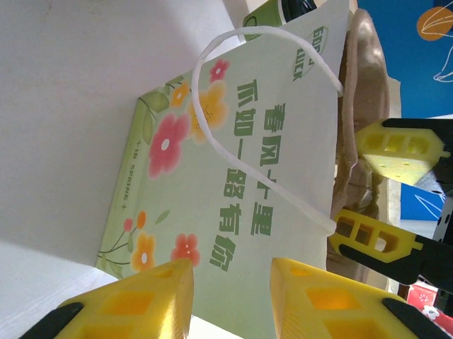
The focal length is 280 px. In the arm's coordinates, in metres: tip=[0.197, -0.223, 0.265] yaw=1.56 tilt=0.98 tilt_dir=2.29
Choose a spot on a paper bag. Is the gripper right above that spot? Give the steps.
Paper bag: at (182, 204)
Spot straight below the gripper: (36, 232)
Error right in the picture ≈ 0.060 m
Error up in the picture ≈ 0.025 m
Picture right, in the arm's axes = (cos(yaw), sin(yaw)) = (cos(1.56), sin(1.56)) = (0.011, 1.000)
Picture up, in the arm's axes = (-sin(yaw), cos(yaw)) = (-1.000, 0.011)
Move = error right × picture right + error up × picture up = 0.060 × (0.011, 1.000) + 0.025 × (-1.000, 0.011) = (-0.024, 0.060) m
Goal = tip + move = (0.197, -0.223) + (-0.024, 0.060) = (0.173, -0.163) m
Length of the move = √((-0.024)² + 0.060²) = 0.065 m
Lined up (within 0.02 m)? 0.065 ≥ 0.02, so no
